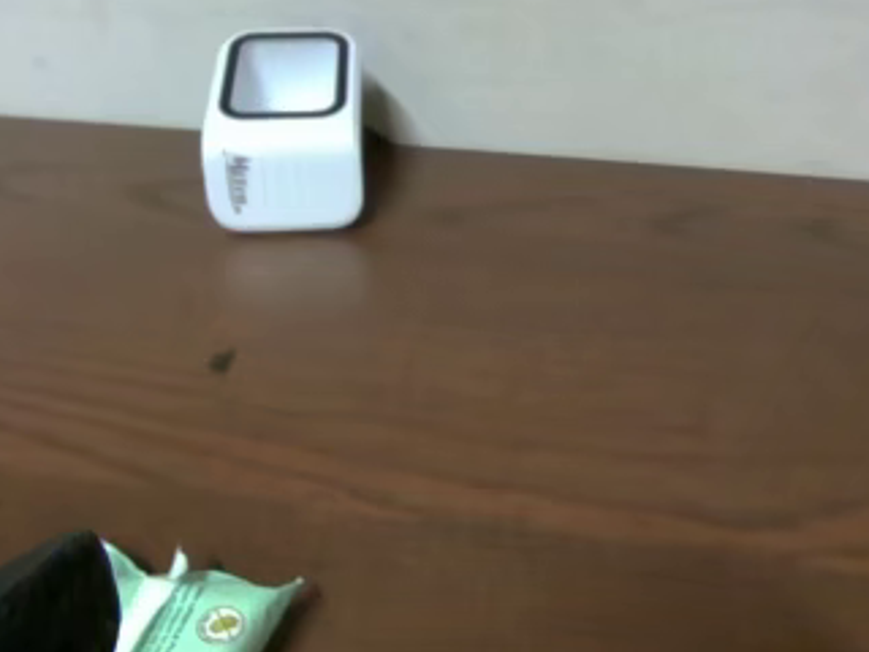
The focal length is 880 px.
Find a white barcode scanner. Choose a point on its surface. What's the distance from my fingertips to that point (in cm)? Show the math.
Where the fingertips would meet: pixel (541, 602), depth ≈ 9.5 cm
White barcode scanner: pixel (283, 129), depth ≈ 48.7 cm
Ahead = object depth - fingertip depth = 48.7 - 9.5 = 39.2 cm
Right of the fingertips ≈ -14.3 cm
Down from the fingertips ≈ -11.8 cm
Total distance = √(ahead² + right² + down²) = √(39.2² + (-14.3)² + (-11.8)²) = 43.4 cm
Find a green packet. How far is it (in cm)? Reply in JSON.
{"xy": [199, 618], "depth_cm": 25.5}
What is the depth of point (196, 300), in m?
0.45
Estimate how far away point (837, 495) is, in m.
0.34
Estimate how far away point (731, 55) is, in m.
0.57
